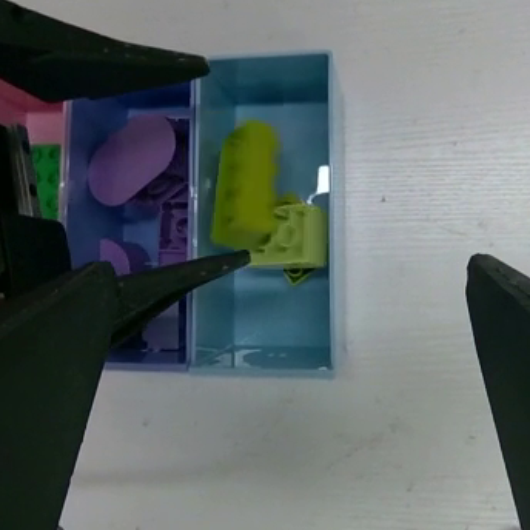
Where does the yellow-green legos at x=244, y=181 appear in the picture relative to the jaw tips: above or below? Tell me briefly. In the picture, the yellow-green legos at x=244, y=181 is above the jaw tips.
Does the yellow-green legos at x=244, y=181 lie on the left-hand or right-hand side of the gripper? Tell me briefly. The yellow-green legos at x=244, y=181? left.
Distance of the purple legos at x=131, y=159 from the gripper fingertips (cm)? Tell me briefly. The purple legos at x=131, y=159 is 21.6cm away.
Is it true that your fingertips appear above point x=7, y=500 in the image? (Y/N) Y.
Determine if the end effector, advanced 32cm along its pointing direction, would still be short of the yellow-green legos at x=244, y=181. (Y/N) N.
